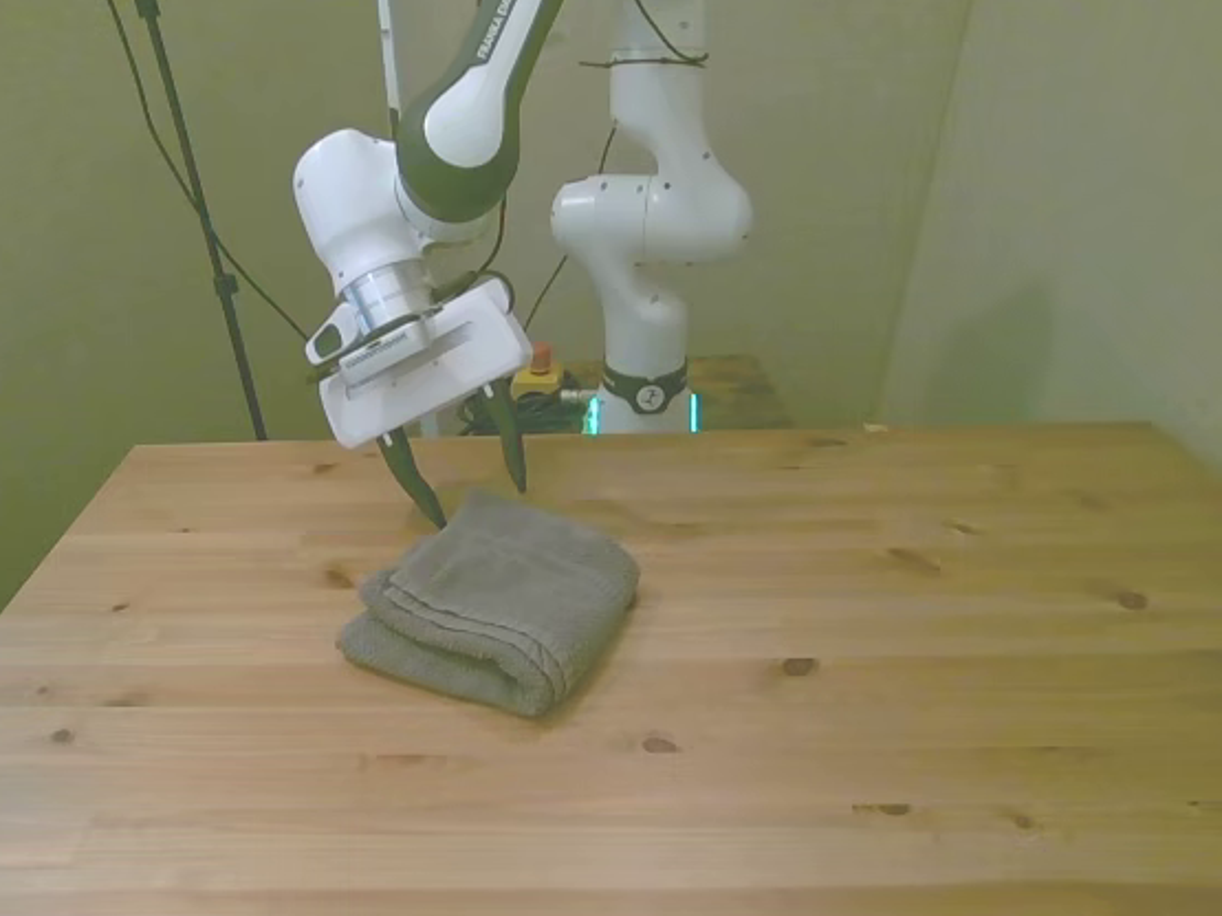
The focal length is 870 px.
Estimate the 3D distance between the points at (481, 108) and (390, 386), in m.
0.24
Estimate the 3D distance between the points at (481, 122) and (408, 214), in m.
0.12
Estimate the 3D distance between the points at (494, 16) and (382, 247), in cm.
20.5
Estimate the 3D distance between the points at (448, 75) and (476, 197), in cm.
9.7
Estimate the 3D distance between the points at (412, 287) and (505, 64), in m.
0.19
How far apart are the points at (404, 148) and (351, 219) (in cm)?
8.5
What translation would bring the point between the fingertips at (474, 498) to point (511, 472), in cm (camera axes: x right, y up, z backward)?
3.4, 2.3, 2.8
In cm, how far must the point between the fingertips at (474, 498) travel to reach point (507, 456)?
5.6
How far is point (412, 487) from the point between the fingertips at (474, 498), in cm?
5.8
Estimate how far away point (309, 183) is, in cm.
74.0
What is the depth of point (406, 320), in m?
0.75
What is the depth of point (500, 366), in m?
0.74
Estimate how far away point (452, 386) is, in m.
0.76
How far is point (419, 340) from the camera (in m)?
0.76
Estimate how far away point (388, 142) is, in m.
0.77
